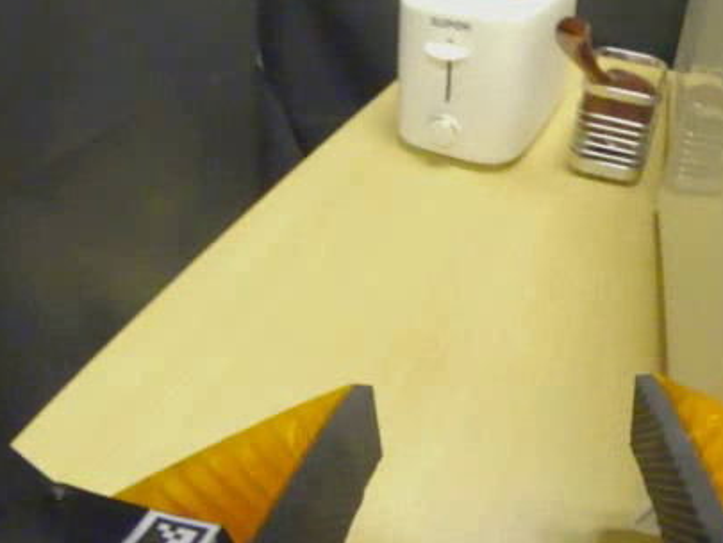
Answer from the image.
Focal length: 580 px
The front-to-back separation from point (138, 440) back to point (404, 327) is 68 mm.
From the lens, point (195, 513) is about 99 mm away.
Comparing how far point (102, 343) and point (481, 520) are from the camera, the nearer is point (481, 520).
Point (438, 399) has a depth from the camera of 348 mm.
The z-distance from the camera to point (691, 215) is 330 mm.
